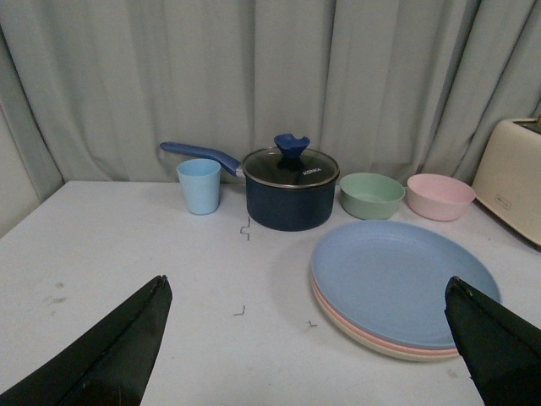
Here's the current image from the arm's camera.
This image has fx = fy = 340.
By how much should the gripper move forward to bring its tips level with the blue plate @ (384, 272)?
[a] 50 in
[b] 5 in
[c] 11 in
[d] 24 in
c
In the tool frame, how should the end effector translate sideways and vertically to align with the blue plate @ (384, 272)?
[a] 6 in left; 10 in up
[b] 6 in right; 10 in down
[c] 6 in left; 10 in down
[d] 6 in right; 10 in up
b
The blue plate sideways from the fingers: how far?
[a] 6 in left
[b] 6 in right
b
